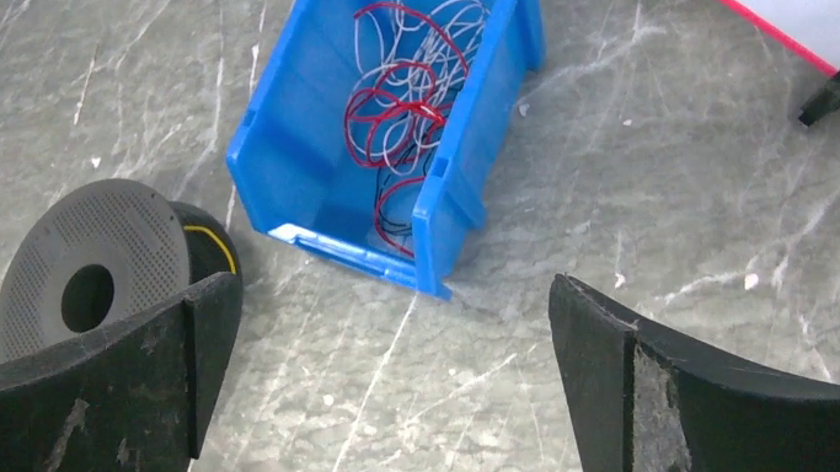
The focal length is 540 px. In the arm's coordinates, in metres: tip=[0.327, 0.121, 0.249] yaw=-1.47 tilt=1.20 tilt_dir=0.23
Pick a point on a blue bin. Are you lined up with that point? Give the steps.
Blue bin: pixel (305, 188)
Going straight down, the gripper lands at: (517, 350)
Offset right in the picture ~ -0.154 m
Offset up in the picture ~ 0.125 m
Picture right, in the arm's axes = (cos(yaw), sin(yaw)) = (cos(-1.47), sin(-1.47)) = (0.101, -0.995)
Picture up, in the arm's axes = (-sin(yaw), cos(yaw)) = (0.995, 0.101)
Move = offset right * picture right + offset up * picture up = -0.154 * (0.101, -0.995) + 0.125 * (0.995, 0.101) = (0.109, 0.166) m
New position = tip + move = (0.327, 0.121) + (0.109, 0.166) = (0.436, 0.287) m
Distance to move = sqrt(0.109**2 + 0.166**2) = 0.199 m
Lined up (within 0.02 m)? 0.199 >= 0.02, so no
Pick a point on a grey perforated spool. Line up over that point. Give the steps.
Grey perforated spool: pixel (106, 246)
Going straight down, the gripper lands at: (517, 350)
Offset right in the picture ~ -0.312 m
Offset up in the picture ~ 0.083 m
Picture right, in the arm's axes = (cos(yaw), sin(yaw)) = (cos(-1.47), sin(-1.47)) = (0.101, -0.995)
Picture up, in the arm's axes = (-sin(yaw), cos(yaw)) = (0.995, 0.101)
Move = offset right * picture right + offset up * picture up = -0.312 * (0.101, -0.995) + 0.083 * (0.995, 0.101) = (0.051, 0.319) m
New position = tip + move = (0.327, 0.121) + (0.051, 0.319) = (0.378, 0.440) m
Distance to move = sqrt(0.051**2 + 0.319**2) = 0.323 m
Lined up already (within 0.02 m)? 0.323 >= 0.02, so no
